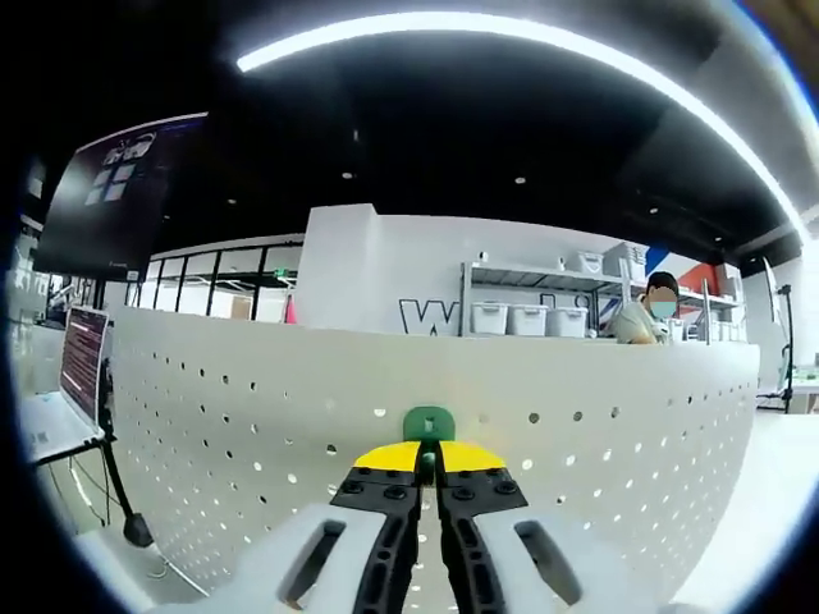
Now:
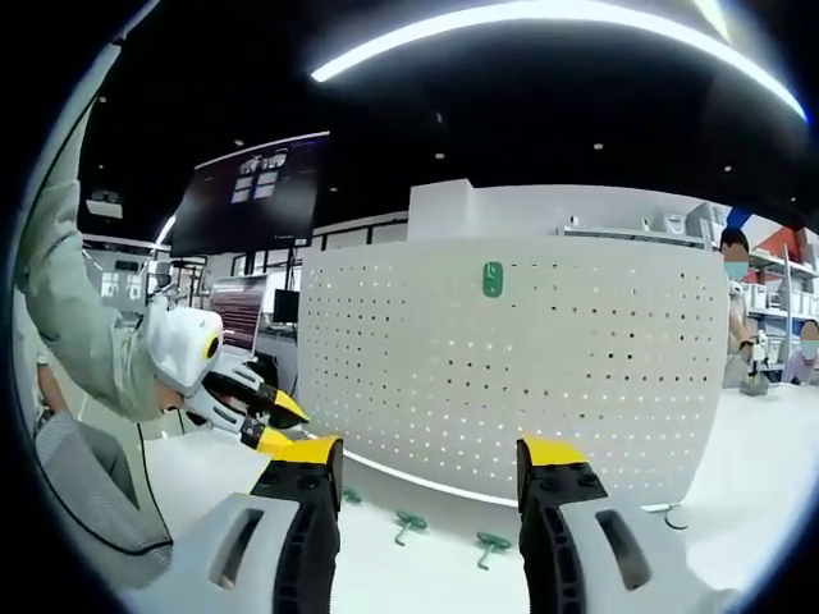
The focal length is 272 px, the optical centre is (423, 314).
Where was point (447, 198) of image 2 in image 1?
[348, 224]
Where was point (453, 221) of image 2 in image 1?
[351, 249]
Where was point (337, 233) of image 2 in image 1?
[231, 250]
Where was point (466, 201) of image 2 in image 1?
[368, 229]
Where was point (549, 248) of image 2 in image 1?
[580, 373]
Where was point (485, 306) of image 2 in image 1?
hidden
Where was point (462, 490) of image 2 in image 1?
out of view
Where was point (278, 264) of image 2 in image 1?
[172, 279]
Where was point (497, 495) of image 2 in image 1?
out of view
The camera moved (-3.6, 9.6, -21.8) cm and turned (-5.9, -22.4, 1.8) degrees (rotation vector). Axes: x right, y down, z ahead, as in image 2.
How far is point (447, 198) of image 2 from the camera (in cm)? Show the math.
In image 1: (348, 224)
Lens distortion: too large to triangulate
Depth ≈ 287.4 cm
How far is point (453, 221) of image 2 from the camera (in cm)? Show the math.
In image 1: (351, 249)
Lens distortion: small
Corrected for the turn = (351, 249) rotated by (5.9, 22.4, -1.8) degrees = (456, 221)
Disparity in x = 456 − 453 = 3 px, too small to triangulate
Depth ≈ 282.2 cm
